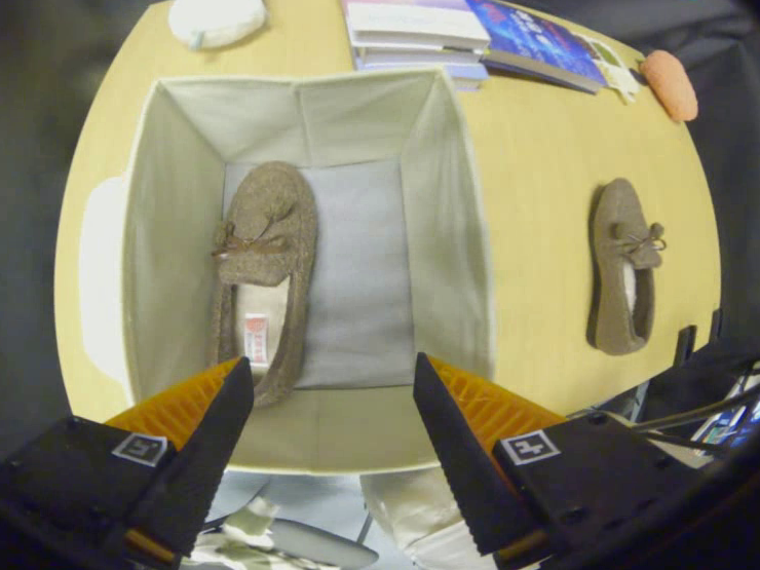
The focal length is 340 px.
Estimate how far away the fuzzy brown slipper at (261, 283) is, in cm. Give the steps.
Physical size ≈ 7.5 cm
Endpoints: (218, 279), (307, 289)
Size in pixels = √((307 - 218)² + (289 - 279)²) = 90 px
Depth = focal length · physical size / size in pixels = 340 · 7.5 / 90 = 28.3 cm
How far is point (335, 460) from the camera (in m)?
0.15
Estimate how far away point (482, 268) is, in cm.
16.1
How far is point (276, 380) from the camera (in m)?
0.25
